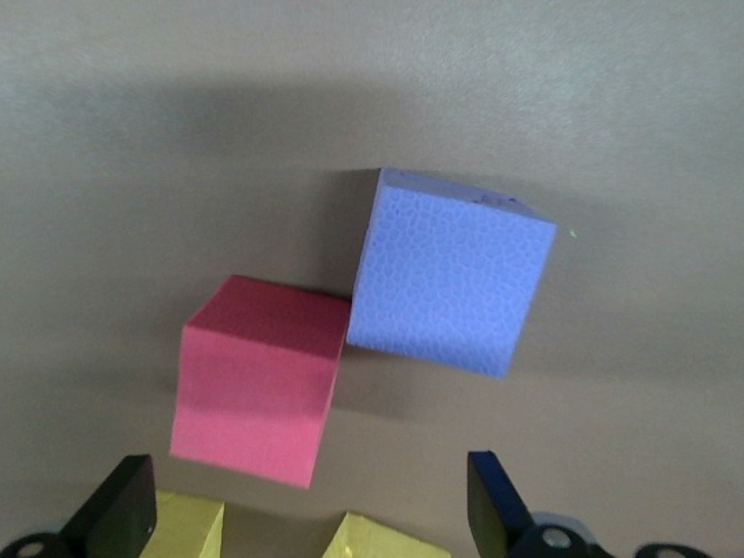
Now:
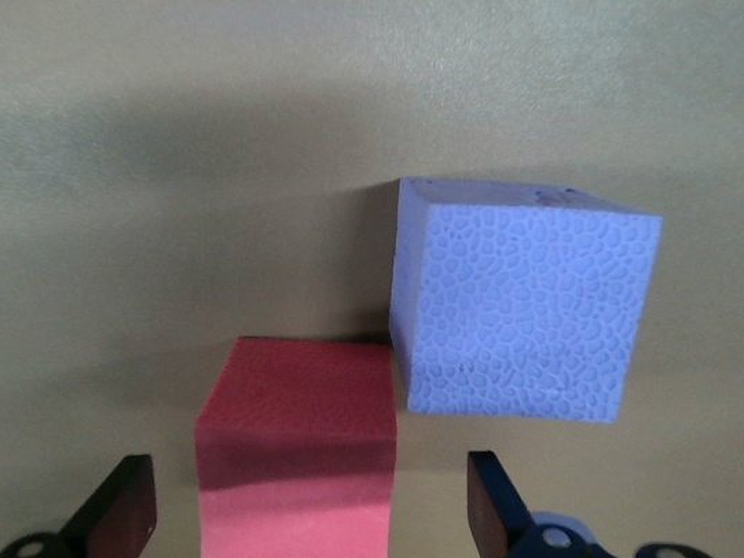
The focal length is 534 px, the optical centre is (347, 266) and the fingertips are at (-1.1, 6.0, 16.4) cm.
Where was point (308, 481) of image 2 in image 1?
[263, 385]
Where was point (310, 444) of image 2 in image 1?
[269, 356]
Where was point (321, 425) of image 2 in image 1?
[279, 343]
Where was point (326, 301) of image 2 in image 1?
[306, 258]
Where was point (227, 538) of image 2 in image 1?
[194, 420]
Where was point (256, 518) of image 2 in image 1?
[218, 408]
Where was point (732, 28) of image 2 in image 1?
[663, 92]
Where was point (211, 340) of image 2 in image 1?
[209, 273]
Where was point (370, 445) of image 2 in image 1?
[314, 365]
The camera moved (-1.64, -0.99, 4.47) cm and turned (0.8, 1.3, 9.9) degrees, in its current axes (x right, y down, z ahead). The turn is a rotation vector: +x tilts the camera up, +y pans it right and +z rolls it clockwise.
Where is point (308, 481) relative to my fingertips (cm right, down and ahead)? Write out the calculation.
Match in image 1: (263, 385)
Lens distortion: small
With the camera's turn undone = (263, 385) rotated by (-0.8, -1.3, -9.9) degrees = (273, 407)
Parallax in y = 407 - 481 = -74 px
Pixels from centre = 407 - 266 = 141 px
Depth = (focal length * move down - pixels from centre * move ahead) / parallax = (534 * (-0.99) - 141 * 4.47) / (-74) = (-528.66 - 630.27) / (-74) = -1158.93 / (-74) = 15.7 cm
Right of the camera = (x - centre x) * depth / focal length = (308 - 347) * 15.7 / 534 = -1.1 cm
Down from the camera = (y - centre y) * depth / focal length = (481 - 266) * 15.7 / 534 = 6.3 cm
From the fingertips = (right, down, depth) - fingertips = (-1.1, 6.3, 15.7) - (-1.1, 6.0, 16.4) = (0.0, 0.3, -0.7) cm
Is that point where the fingertips would close? yes
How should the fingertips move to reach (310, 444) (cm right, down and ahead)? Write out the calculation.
Match in image 1: (269, 356)
Lens distortion: small
With the camera's turn undone = (269, 356) rotated by (-0.8, -1.3, -9.9) degrees = (274, 377)
Parallax in y = 377 - 444 = -67 px
Pixels from centre = 377 - 266 = 111 px
Depth = (focal length * move down - pixels from centre * move ahead) / parallax = (534 * (-0.99) - 111 * 4.47) / (-67) = (-528.66 - 496.17) / (-67) = -1024.83 / (-67) = 15.3 cm
Right of the camera = (x - centre x) * depth / focal length = (310 - 347) * 15.3 / 534 = -1.1 cm
Down from the camera = (y - centre y) * depth / focal length = (444 - 266) * 15.3 / 534 = 5.1 cm
From the fingertips = (right, down, depth) - fingertips = (-1.1, 5.1, 15.3) - (-1.1, 6.0, 16.4) = (0.0, -0.9, -1.1) cm
Is that point where the fingertips would close? yes
